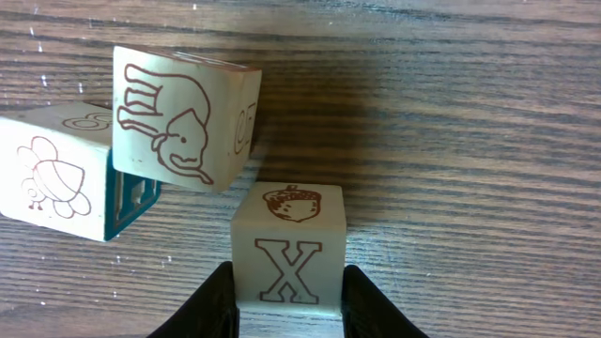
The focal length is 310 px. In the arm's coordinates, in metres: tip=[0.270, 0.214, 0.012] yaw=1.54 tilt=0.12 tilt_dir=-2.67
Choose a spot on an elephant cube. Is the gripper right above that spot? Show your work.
Elephant cube: pixel (186, 94)
Going straight down, the gripper lands at: (297, 279)
Gap right in the image ≈ -0.025 m
Gap up in the image ≈ 0.056 m
Image right, in the arm's axes = (cos(yaw), sin(yaw)) = (cos(1.54), sin(1.54)) = (0.031, 1.000)
Image up, in the arm's axes = (-sin(yaw), cos(yaw)) = (-1.000, 0.031)
Move = gap right × image right + gap up × image up = -0.025 × (0.031, 1.000) + 0.056 × (-1.000, 0.031) = (-0.057, -0.023) m
Goal = tip + move = (0.270, 0.214) + (-0.057, -0.023) = (0.213, 0.191) m
Distance to move = √((-0.057)² + (-0.023)²) = 0.061 m
Lined up (within 0.02 m)? 0.061 ≥ 0.02, so no
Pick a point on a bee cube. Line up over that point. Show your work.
Bee cube: pixel (68, 193)
Going straight down, the gripper lands at: (297, 279)
Gap right in the image ≈ -0.061 m
Gap up in the image ≈ 0.030 m
Image right, in the arm's axes = (cos(yaw), sin(yaw)) = (cos(1.54), sin(1.54)) = (0.031, 1.000)
Image up, in the arm's axes = (-sin(yaw), cos(yaw)) = (-1.000, 0.031)
Move = gap right × image right + gap up × image up = -0.061 × (0.031, 1.000) + 0.030 × (-1.000, 0.031) = (-0.032, -0.060) m
Goal = tip + move = (0.270, 0.214) + (-0.032, -0.060) = (0.238, 0.154) m
Distance to move = √((-0.032)² + (-0.060)²) = 0.068 m
Lined up already (within 0.02 m)? 0.068 ≥ 0.02, so no
